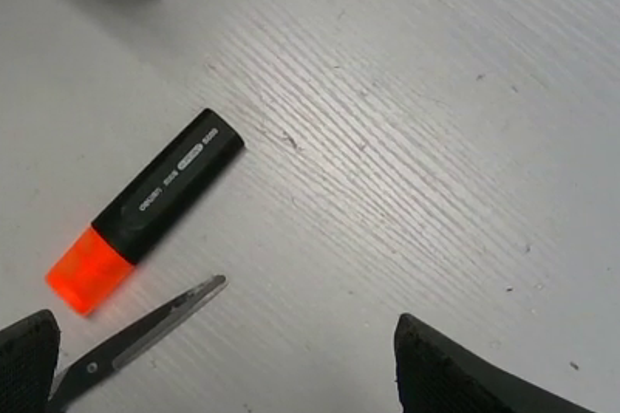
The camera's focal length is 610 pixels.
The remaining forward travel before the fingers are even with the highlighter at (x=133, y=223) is 9cm.
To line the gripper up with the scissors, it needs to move 6cm left.
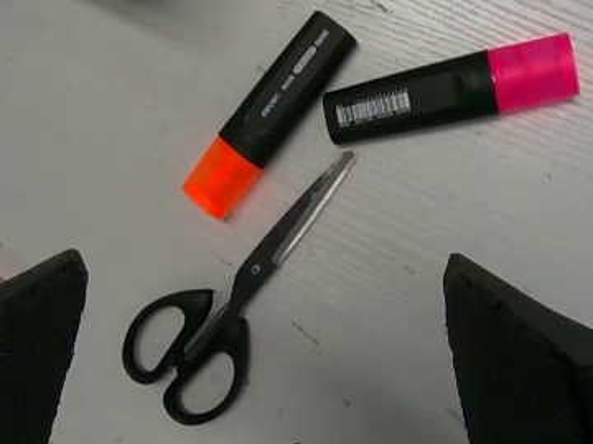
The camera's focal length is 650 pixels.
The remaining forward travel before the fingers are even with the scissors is 6cm.
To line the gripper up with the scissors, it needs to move 3cm left.
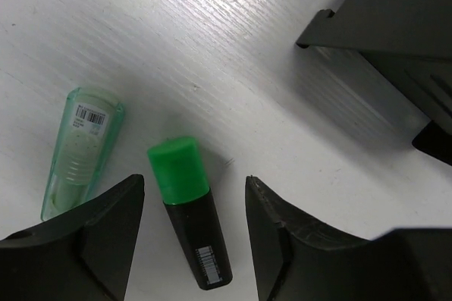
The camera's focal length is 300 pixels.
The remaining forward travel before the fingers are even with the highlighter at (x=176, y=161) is 1cm.
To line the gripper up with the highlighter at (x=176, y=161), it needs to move 1cm left.
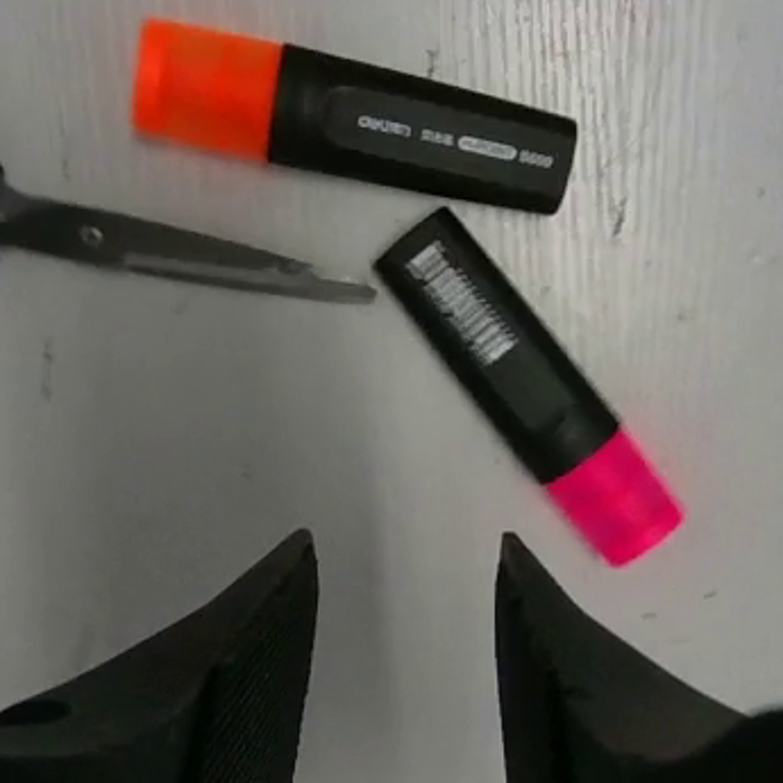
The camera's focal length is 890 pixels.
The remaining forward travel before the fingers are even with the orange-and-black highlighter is 11cm.
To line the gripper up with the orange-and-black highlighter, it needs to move 3cm left.
